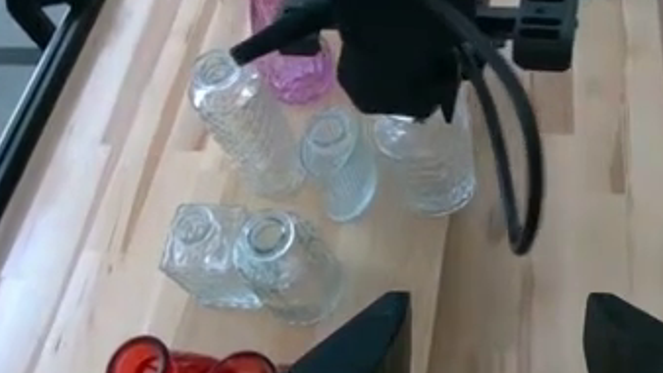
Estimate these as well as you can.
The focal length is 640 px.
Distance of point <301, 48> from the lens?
40.4 centimeters
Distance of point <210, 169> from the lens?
64.2 centimeters
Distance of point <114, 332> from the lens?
57.3 centimeters
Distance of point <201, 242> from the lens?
44.9 centimeters
